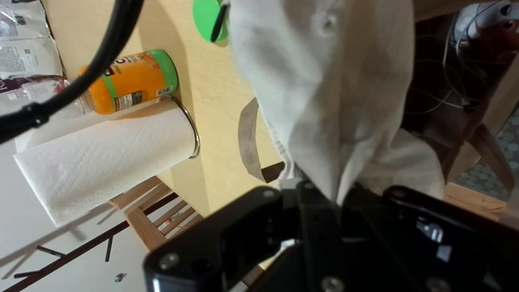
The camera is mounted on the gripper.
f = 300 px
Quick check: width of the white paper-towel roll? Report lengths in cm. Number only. 13.3
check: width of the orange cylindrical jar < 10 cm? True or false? true
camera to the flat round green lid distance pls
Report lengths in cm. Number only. 42.4
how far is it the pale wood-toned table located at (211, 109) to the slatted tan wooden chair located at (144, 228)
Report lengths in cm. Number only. 62.3
